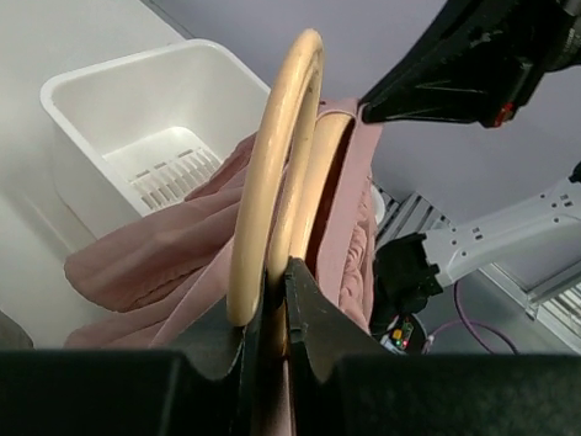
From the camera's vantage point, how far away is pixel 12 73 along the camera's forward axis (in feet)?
2.243

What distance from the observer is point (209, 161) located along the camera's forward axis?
0.719 metres

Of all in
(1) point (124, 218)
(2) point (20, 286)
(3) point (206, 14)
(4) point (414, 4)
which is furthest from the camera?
(3) point (206, 14)

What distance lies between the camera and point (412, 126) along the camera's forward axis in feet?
2.864

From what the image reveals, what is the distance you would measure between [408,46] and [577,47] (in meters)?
0.534

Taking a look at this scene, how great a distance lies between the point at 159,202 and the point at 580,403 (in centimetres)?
63.4

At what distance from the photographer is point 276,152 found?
3.37 inches

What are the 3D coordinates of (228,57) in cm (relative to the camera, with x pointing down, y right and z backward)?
(-21.9, -8.5, -64.6)

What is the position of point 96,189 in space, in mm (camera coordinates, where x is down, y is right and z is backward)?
(-30, -201, -493)

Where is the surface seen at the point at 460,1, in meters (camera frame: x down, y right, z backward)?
(-0.131, 0.103, -0.286)

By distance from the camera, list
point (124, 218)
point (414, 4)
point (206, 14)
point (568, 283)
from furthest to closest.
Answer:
1. point (206, 14)
2. point (568, 283)
3. point (414, 4)
4. point (124, 218)

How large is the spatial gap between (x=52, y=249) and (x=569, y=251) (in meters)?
0.816

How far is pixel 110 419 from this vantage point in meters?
0.035

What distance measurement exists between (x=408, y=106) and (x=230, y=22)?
2.461 ft

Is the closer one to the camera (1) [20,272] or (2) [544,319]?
(1) [20,272]

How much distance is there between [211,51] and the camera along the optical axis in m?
0.647

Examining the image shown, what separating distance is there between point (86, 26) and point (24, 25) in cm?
10.1

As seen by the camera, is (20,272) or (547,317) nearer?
(20,272)

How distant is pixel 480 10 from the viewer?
27.4cm

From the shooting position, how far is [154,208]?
0.628 meters

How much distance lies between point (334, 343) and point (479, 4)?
0.270m

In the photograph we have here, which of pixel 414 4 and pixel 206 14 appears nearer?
pixel 414 4

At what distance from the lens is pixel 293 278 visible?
4.64 inches
